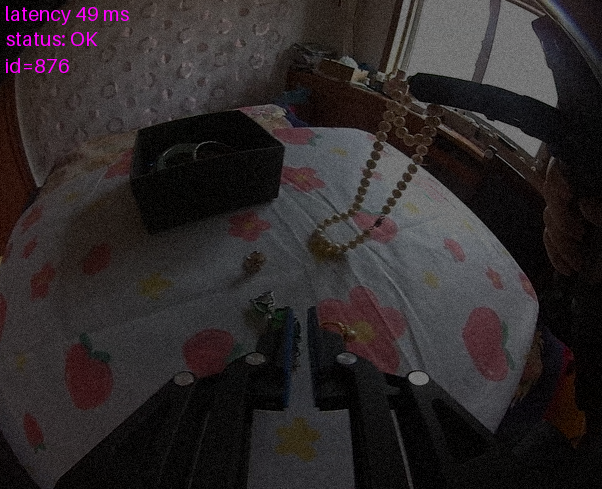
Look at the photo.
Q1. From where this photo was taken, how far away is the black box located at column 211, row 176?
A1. 16.3 centimeters

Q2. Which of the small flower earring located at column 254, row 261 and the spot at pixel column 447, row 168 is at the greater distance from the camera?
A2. the spot at pixel column 447, row 168

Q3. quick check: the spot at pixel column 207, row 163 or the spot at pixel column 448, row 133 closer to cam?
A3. the spot at pixel column 207, row 163

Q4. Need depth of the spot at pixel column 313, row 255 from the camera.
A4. 18.3 centimeters

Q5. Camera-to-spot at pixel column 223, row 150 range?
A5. 22.4 centimeters

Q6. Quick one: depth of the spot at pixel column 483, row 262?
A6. 22.3 centimeters

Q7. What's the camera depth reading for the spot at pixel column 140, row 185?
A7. 13.2 centimeters

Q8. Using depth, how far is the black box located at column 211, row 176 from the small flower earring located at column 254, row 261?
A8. 7.5 centimeters

